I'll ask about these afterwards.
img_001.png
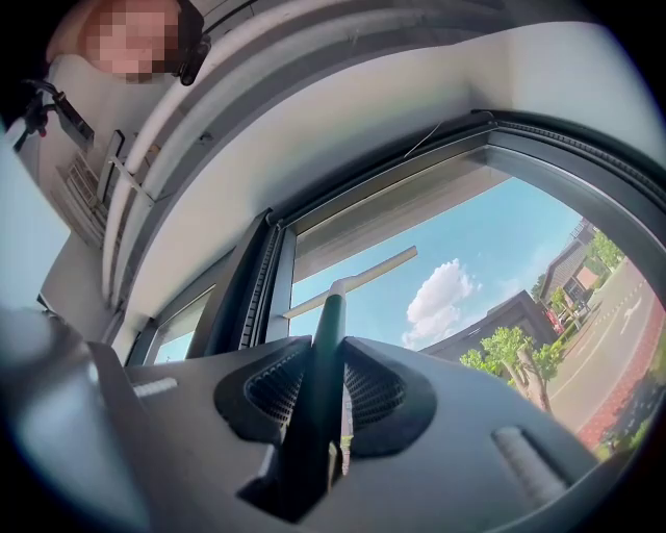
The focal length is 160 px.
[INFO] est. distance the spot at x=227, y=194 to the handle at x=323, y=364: 57.5 centimeters
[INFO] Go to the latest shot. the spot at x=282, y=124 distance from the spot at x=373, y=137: 26.7 centimeters
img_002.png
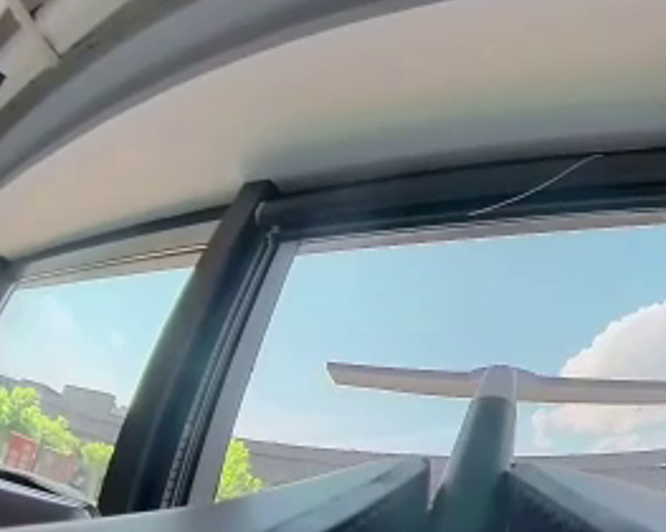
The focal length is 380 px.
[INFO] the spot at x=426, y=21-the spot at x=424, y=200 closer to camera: The spot at x=426, y=21
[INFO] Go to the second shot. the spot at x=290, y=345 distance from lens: 71.6 centimeters
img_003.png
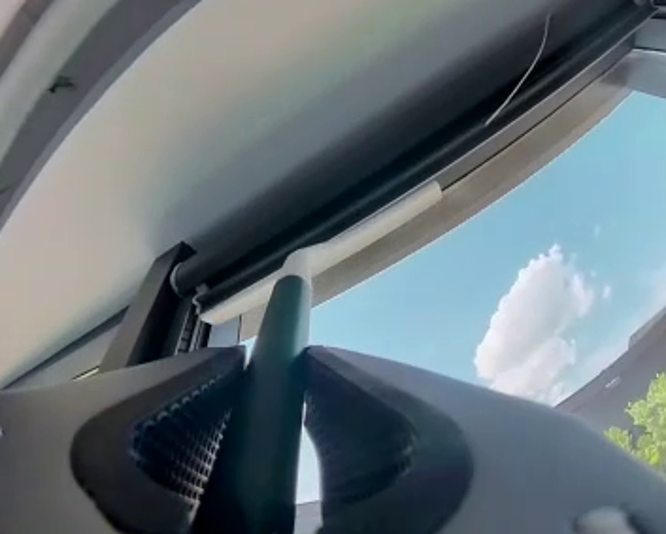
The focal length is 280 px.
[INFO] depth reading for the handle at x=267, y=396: 10.5 centimeters
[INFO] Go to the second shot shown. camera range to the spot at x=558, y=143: 54.2 centimeters
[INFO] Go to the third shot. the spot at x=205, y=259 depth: 33.0 centimeters
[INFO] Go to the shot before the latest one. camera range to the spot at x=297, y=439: 59.7 centimeters
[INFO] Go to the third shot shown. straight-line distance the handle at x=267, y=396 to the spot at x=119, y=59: 68.5 centimeters
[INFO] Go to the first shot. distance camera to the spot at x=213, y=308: 21.5 centimeters
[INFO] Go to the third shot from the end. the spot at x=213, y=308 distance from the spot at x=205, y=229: 46.8 centimeters
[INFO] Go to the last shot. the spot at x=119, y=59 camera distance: 38.4 centimeters
